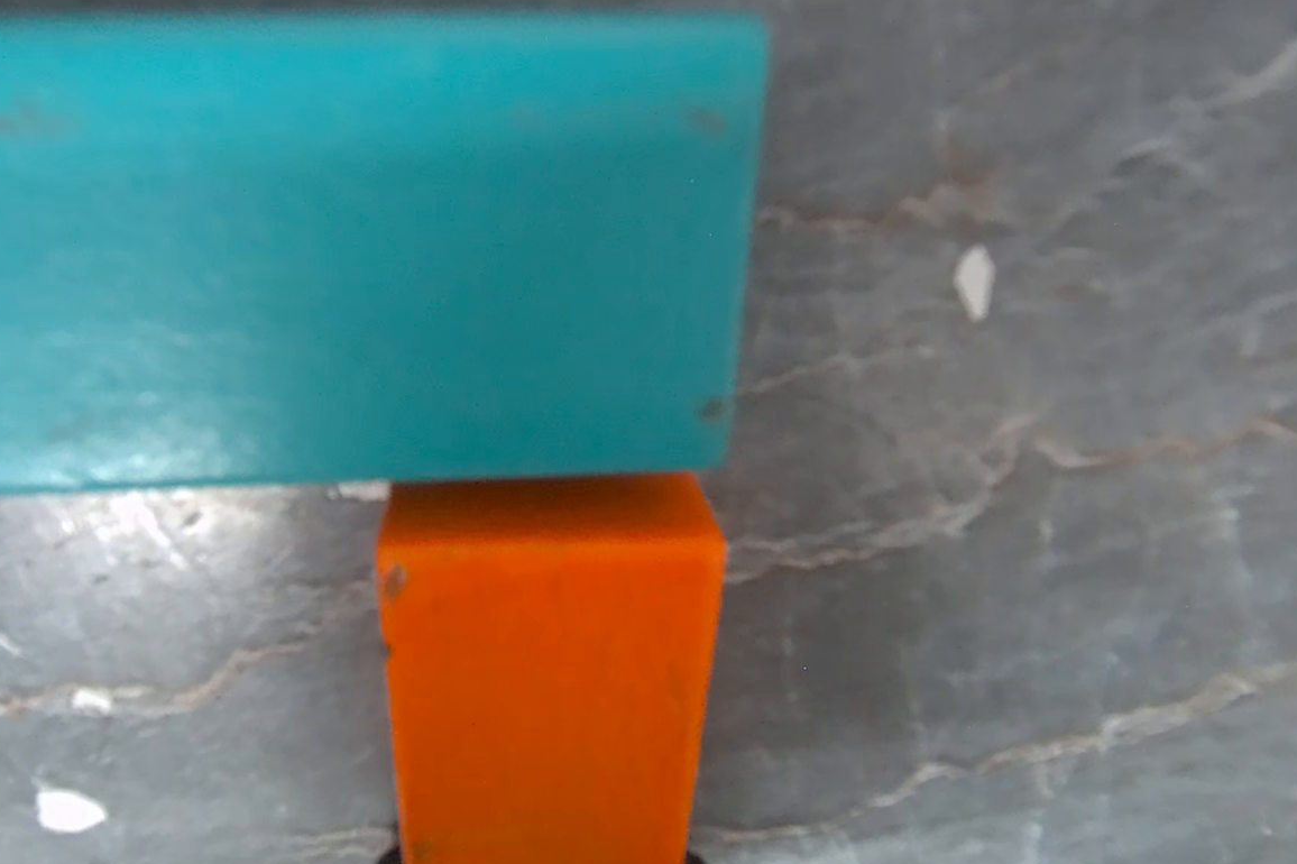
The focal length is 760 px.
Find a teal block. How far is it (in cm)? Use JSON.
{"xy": [185, 247], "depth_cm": 5.0}
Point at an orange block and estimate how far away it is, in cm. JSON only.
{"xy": [552, 584], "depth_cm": 6.4}
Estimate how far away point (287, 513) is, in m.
0.074
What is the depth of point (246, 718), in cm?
8.4
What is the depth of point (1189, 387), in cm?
7.4
